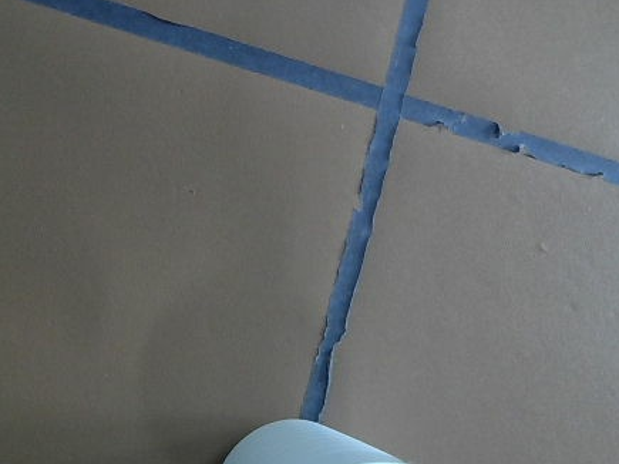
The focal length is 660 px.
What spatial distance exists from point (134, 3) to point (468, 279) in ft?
0.569

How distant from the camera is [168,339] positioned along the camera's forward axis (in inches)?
9.99

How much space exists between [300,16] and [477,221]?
11.1cm

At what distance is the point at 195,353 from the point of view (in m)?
0.255

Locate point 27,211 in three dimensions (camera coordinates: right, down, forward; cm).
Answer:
(-10.5, -0.8, 24.7)

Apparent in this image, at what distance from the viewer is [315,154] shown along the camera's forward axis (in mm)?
267

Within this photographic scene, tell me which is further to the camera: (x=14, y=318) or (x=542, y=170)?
(x=542, y=170)

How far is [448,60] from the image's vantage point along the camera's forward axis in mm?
279

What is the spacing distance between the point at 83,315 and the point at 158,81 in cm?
9.4

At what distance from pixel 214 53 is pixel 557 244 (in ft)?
0.538

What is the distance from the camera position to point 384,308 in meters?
0.270

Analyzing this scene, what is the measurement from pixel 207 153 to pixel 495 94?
0.124 m

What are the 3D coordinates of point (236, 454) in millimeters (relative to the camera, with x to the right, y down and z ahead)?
(-27, 83, 246)

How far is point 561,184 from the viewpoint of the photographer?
0.286 metres

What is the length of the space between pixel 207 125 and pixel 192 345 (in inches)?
3.37

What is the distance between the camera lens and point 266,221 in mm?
262

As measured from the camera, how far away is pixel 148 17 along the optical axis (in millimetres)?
257

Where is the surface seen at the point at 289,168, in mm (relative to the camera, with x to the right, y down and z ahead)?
(-8, -25, 265)

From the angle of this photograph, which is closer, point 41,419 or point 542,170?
point 41,419

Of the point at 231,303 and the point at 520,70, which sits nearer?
the point at 231,303

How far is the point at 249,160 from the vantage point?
26.2 cm
